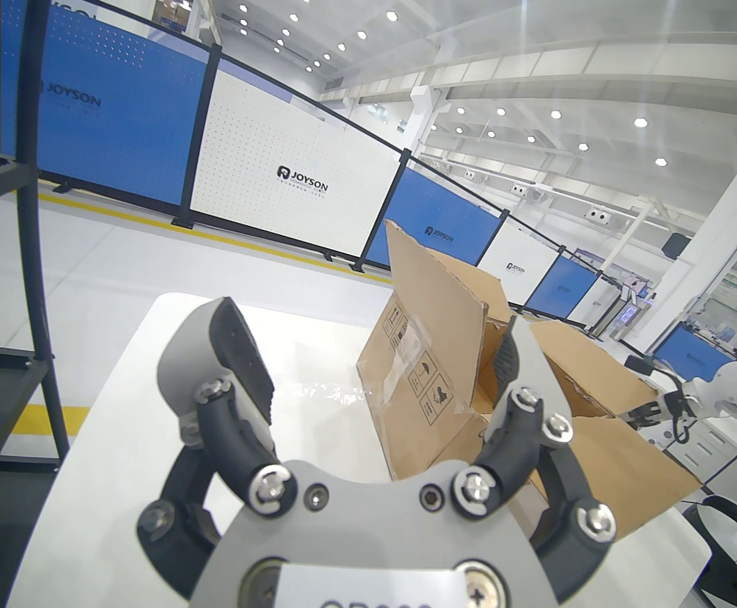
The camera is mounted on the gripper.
(1) What's the z-distance of the spot at pixel (353, 311) from the camera (feet)? Number only.
Solution: 6.5
(2) Which has the larger distance to the camera, the spot at pixel (642, 268) or the spot at pixel (191, 196)?
Solution: spot at pixel (642, 268)
(3) What's the z-distance of the spot at pixel (357, 42) from the camera (feet)? Number only.
Solution: 22.0
(4) How much greater is the camera distance to the spot at pixel (372, 65) than to the spot at pixel (293, 162) (feet)? Number only.
Solution: 16.9
